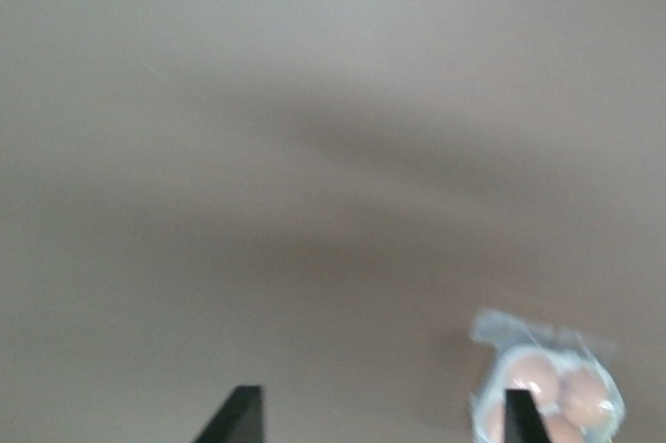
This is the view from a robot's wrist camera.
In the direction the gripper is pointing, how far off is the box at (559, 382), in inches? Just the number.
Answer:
10.9
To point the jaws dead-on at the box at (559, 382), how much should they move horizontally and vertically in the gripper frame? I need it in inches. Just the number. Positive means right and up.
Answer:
(+4.8, -4.3)
